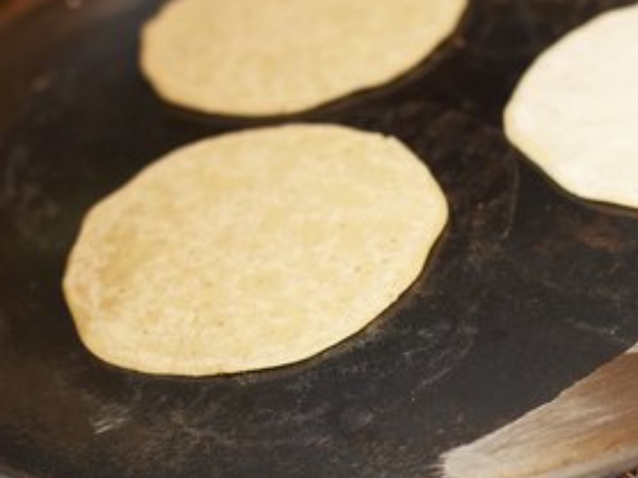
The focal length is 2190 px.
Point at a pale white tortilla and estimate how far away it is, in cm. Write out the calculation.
Pixel: (252, 250)
Edges: (69, 305), (440, 190)
Size in pixels = sqrt((440 - 69)**2 + (305 - 190)**2) = 388 px
Actual size ~ 14.5 cm
Distance from the camera = focal length * actual size / size in pixels = 2190 * 14.5 / 388 = 81.8 cm
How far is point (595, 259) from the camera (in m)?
0.784
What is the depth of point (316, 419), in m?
0.740
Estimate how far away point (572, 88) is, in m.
0.865
